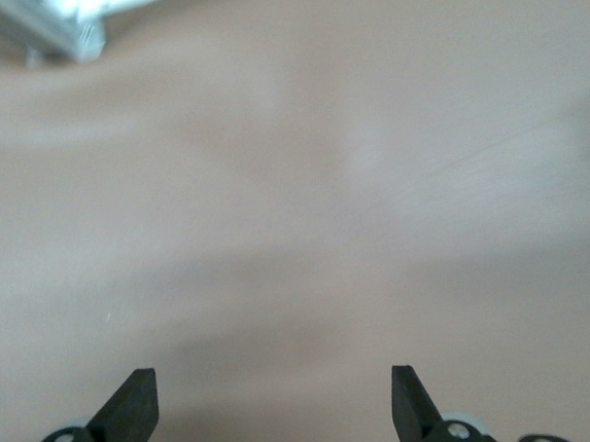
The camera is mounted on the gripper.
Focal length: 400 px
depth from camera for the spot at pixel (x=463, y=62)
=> 36.2 centimeters
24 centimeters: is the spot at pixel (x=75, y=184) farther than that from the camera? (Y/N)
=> Y
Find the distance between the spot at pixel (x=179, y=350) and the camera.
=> 38.5 centimeters
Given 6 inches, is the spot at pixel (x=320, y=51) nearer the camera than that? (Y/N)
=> N
